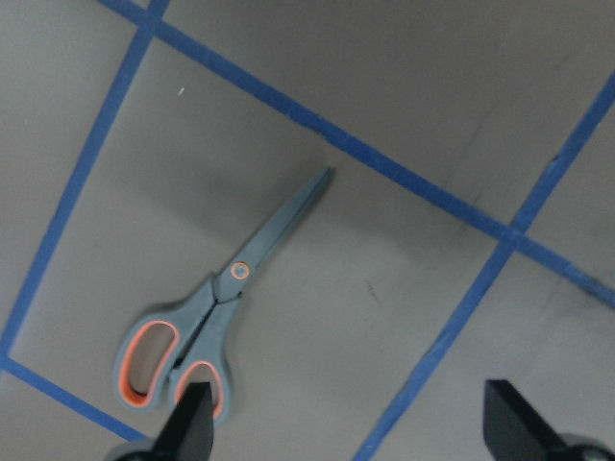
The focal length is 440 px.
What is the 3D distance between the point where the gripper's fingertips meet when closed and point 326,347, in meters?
0.119

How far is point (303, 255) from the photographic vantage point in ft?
0.882

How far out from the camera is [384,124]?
252mm

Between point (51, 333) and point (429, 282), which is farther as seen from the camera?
point (51, 333)

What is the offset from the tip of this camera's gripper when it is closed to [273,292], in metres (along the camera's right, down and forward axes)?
(-0.036, -0.020, 0.114)

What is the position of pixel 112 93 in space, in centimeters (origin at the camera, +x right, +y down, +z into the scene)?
(-11.7, -8.0, 26.0)

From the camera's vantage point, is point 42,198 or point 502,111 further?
point 42,198

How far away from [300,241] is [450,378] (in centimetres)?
12.6

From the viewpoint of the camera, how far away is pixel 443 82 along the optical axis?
24.5 centimetres

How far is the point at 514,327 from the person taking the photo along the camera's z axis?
0.876 feet

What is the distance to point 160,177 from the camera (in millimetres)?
267

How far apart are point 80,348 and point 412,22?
28.6cm

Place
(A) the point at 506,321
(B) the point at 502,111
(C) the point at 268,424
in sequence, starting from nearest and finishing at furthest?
(B) the point at 502,111 → (A) the point at 506,321 → (C) the point at 268,424

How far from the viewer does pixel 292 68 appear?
0.250 meters

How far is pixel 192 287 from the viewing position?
0.913 ft

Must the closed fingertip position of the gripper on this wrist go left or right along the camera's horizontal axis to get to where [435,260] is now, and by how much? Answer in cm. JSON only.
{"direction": "right", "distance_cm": 6.2}

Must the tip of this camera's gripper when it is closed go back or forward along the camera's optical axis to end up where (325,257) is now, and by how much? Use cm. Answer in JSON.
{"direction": "forward", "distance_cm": 10.8}

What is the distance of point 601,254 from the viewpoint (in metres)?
0.255

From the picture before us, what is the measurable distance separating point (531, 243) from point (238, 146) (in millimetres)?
179

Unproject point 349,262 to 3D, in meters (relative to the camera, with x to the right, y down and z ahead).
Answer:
(0.023, 0.020, 0.268)

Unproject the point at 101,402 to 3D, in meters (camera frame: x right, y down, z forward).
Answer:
(-0.141, 0.116, 0.297)

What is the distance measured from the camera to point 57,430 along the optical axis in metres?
0.303

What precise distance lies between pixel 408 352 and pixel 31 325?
0.245 metres

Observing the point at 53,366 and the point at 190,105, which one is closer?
the point at 190,105

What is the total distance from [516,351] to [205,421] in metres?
0.206

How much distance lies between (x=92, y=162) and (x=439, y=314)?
22.9cm

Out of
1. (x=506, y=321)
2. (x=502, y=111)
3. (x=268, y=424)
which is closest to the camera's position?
(x=502, y=111)
